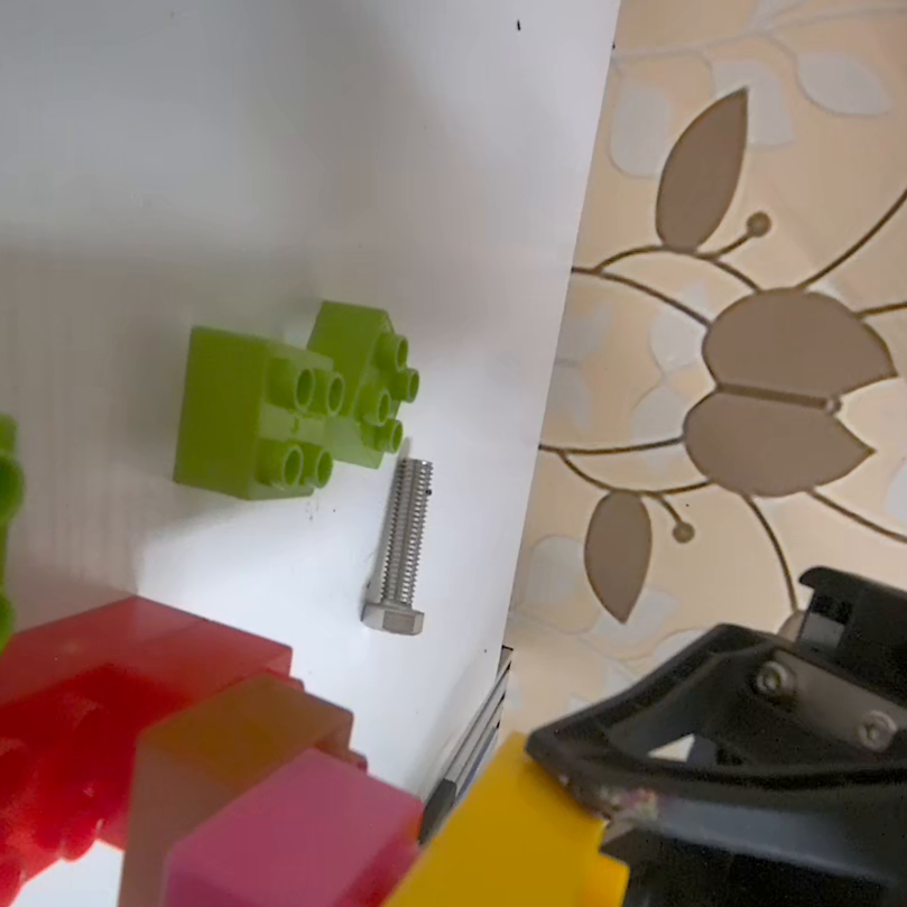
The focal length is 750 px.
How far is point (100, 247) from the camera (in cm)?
12.7
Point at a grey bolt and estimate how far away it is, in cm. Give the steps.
Location: (389, 610)
Edges: (390, 631), (424, 460)
Apparent size = √((424 − 390)² + (631 − 460)²) = 174 px
Actual size ≈ 6.4 cm
Depth = focal length × actual size ÷ apparent size = 750 × 6.4 ÷ 174 = 27.6 cm
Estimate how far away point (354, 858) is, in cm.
9.0
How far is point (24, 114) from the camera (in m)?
0.108
